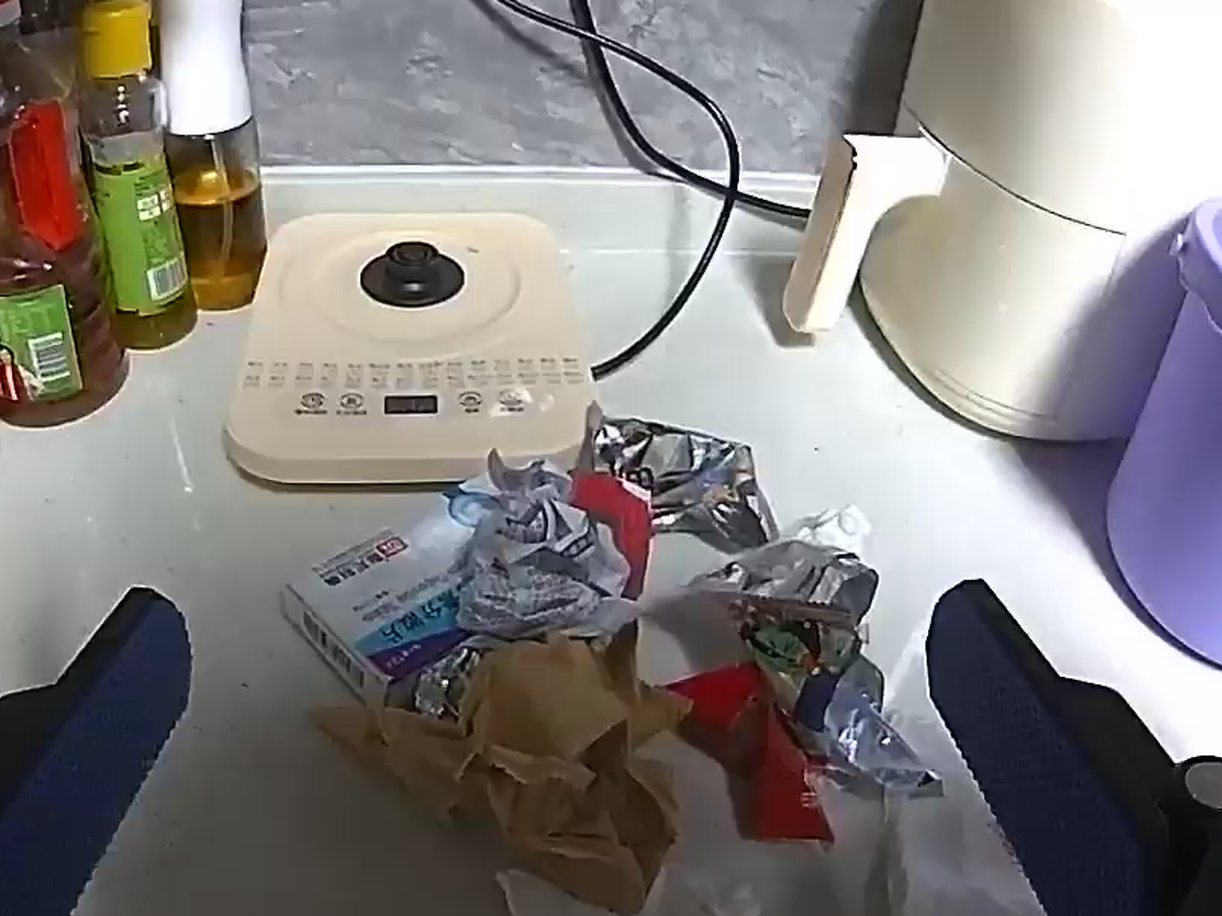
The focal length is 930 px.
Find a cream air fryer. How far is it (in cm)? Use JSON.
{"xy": [1087, 91], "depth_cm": 36.4}
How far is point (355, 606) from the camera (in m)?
0.320
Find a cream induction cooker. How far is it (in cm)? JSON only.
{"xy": [406, 352], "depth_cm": 45.6}
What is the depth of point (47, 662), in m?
0.310
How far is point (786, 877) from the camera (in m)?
0.265
